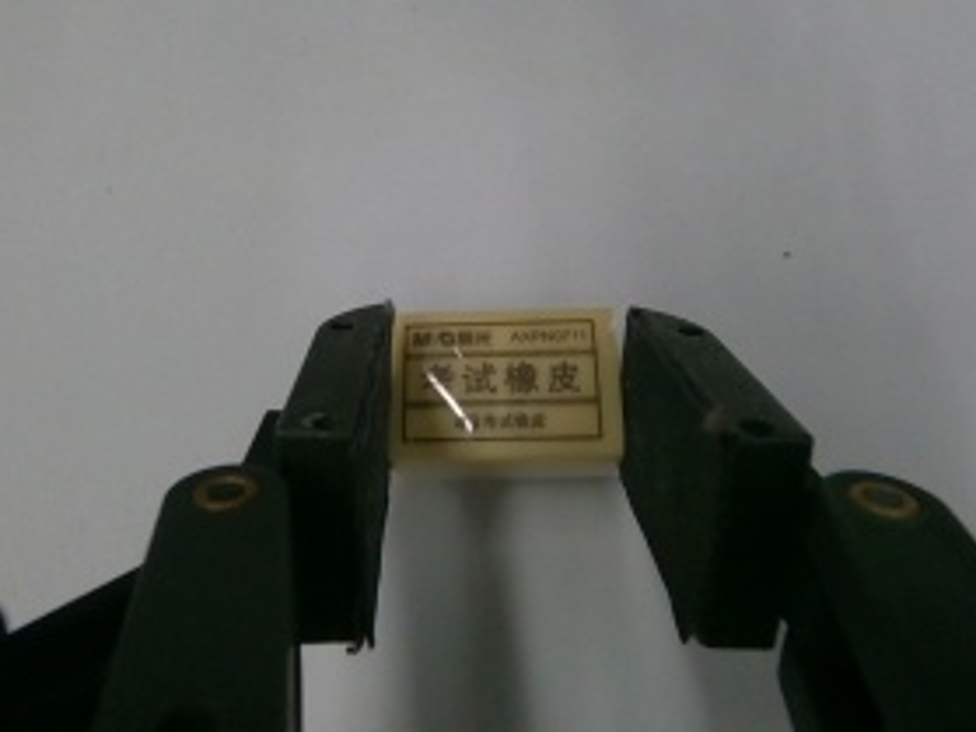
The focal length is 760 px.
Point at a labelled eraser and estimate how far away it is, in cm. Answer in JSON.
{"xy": [501, 373], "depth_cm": 9.2}
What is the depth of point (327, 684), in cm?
11.2
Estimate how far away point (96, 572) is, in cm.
12.1
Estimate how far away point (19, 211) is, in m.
0.145
